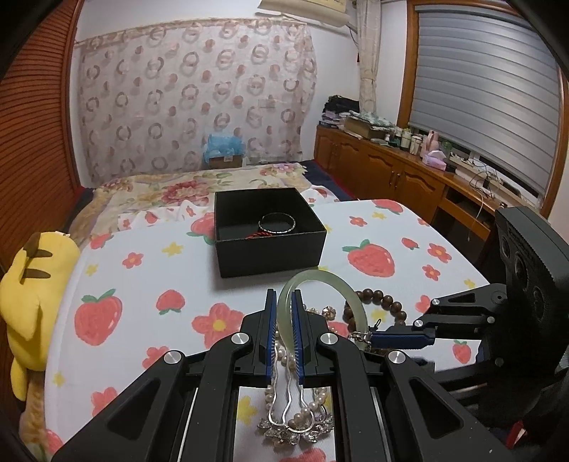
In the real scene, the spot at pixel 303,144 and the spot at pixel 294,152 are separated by seventeen centimetres, point to point.
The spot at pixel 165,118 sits one hundred fifty centimetres from the camera.
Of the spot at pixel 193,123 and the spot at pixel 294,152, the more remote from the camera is the spot at pixel 294,152.
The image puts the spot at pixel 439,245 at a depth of thirty-six centimetres.
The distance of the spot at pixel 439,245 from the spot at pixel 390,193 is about one hundred twenty-four centimetres.
